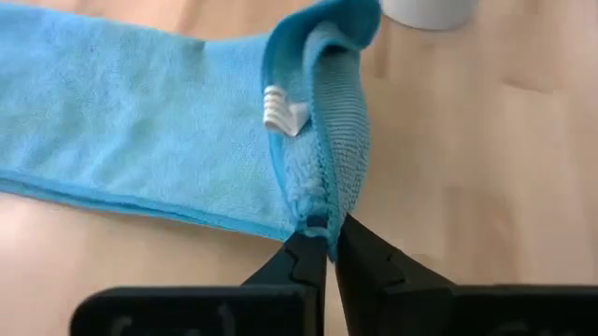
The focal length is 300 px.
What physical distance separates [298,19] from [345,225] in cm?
8.6

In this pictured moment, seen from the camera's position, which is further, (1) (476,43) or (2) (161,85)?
(1) (476,43)

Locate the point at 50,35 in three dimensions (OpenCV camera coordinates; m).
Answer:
(-0.195, -0.106, 0.233)

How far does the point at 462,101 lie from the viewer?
22.3 centimetres

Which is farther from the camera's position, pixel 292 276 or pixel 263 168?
pixel 263 168

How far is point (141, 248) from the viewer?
0.582ft

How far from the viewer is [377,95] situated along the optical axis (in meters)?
0.225

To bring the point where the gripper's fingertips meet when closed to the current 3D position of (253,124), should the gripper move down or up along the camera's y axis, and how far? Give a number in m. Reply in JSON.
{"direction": "up", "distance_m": 0.050}

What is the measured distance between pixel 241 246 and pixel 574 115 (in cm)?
25.3

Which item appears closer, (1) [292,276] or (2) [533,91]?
(1) [292,276]

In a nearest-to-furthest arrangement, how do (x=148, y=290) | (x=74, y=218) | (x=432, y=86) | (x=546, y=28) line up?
(x=148, y=290) → (x=74, y=218) → (x=432, y=86) → (x=546, y=28)

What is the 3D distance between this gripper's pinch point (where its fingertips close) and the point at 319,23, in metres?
0.082

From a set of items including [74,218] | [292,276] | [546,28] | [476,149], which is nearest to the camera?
[292,276]

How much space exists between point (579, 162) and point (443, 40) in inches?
5.23

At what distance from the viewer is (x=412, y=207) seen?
0.618 ft

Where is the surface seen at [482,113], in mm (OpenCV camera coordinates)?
(132, -42, 219)

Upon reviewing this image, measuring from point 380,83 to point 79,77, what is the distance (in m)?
0.223

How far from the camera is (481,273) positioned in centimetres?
17.2

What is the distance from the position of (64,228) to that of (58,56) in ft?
0.444

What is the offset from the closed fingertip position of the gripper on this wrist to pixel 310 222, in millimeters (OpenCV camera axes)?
(-7, -3, -18)

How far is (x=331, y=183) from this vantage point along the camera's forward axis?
9.8 centimetres

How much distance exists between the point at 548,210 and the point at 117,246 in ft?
0.870

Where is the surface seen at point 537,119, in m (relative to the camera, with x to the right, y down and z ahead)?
(0.171, -0.038, 0.217)

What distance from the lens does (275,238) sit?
17.1 cm

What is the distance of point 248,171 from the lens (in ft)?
0.617

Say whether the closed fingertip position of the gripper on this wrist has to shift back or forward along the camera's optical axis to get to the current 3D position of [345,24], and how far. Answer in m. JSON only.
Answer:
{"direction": "forward", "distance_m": 0.021}

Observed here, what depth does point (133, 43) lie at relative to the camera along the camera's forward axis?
229 millimetres
